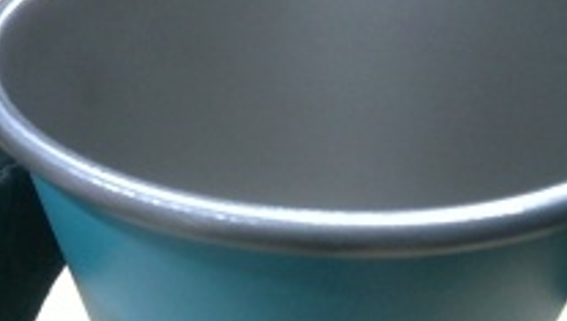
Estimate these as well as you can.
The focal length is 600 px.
Using depth, how far is the spot at (64, 119) from the cup located at (341, 165), in inches? Roughly is fine. Return JSON.
Answer: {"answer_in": 3}
Assess if the spot at (69, 56) is at a larger distance from the camera than the spot at (269, 4). Return JSON.
Answer: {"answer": false}
Please give distance of the spot at (423, 64) from the spot at (69, 56). (Unit: inches) Roughly is fine. Return JSON.
Answer: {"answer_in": 3}
Tell me how far into the scene the cup located at (341, 165) sits, measured from the camera. (Unit: inches) Roughly is fine. Return JSON.
Answer: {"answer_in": 5}
Determine whether the spot at (165, 133) is positioned farther from the camera than the spot at (64, 119). Return JSON.
Answer: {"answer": true}
